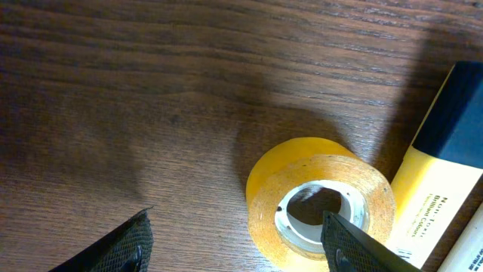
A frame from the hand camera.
(1) To line the hand up with the tape roll, how far left or right, and how far up or down? A rough figure will do.
Solution: Slide 2 cm right and 3 cm up.
(2) To line the hand up with the yellow highlighter, how far left or right, and how far up or down? A rough figure will do.
Solution: Slide 7 cm right and 2 cm up.
